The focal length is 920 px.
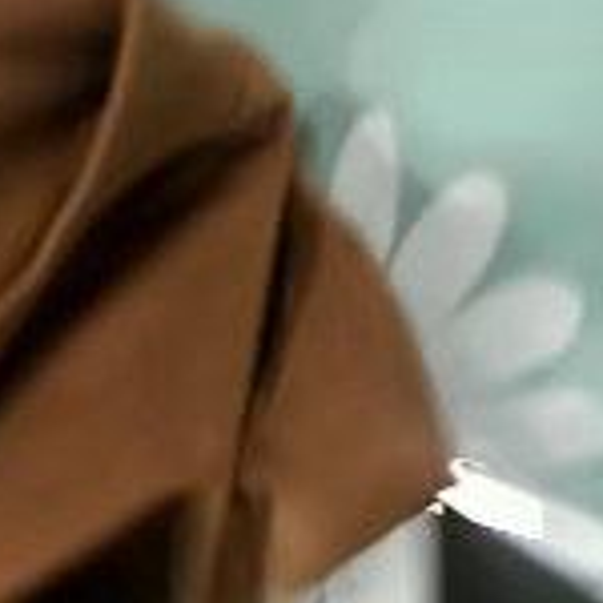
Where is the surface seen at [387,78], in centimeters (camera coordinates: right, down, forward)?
(1.4, -3.7, 15.4)

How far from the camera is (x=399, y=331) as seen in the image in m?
0.160

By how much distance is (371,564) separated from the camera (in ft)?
0.648

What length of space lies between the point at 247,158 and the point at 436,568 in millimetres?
83

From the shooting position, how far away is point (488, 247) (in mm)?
152

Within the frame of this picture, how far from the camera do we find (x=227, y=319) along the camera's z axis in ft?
0.498

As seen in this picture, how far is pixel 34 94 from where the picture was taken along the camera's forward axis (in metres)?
0.148

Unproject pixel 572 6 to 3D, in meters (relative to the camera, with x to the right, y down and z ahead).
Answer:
(0.037, -0.041, 0.129)

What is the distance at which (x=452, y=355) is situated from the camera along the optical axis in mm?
165

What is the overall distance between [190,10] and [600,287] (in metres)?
0.094

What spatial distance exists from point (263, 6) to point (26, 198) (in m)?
0.054

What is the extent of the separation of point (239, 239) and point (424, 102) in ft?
0.123

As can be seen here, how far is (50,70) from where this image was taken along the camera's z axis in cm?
14.7

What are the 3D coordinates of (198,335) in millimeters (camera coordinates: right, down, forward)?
(-17, 6, 152)

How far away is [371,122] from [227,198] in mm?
28

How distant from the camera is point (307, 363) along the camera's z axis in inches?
5.94

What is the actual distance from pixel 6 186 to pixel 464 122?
75mm

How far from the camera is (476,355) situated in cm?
16.2
